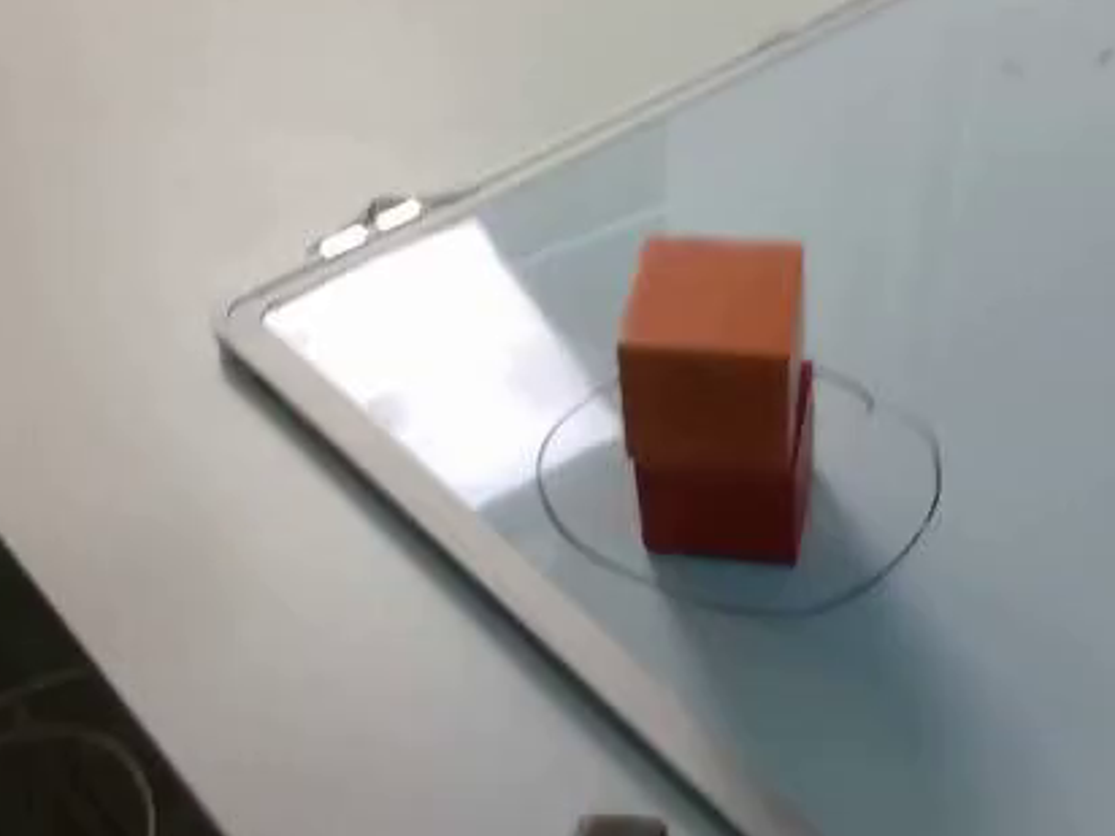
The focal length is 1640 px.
Looking at the orange cube seen at (713,350), how wide is it?
=> Around 2.0 inches across.
Give me the depth of the red cube seen at (726,507).
=> Depth: 19.9 inches.
